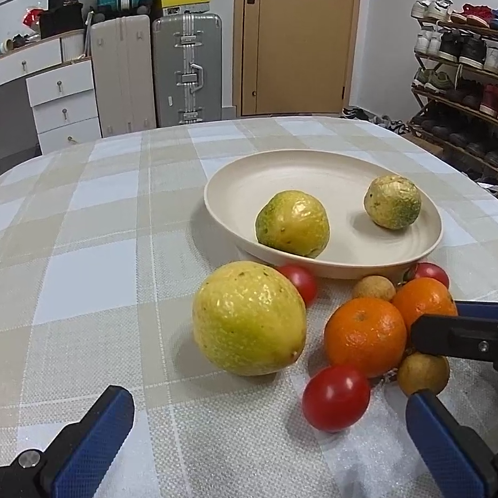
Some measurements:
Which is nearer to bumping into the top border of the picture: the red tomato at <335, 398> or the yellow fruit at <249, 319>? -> The yellow fruit.
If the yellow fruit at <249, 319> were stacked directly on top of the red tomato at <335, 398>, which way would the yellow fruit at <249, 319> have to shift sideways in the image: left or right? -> Right.
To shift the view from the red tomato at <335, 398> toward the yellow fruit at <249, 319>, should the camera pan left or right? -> Left.
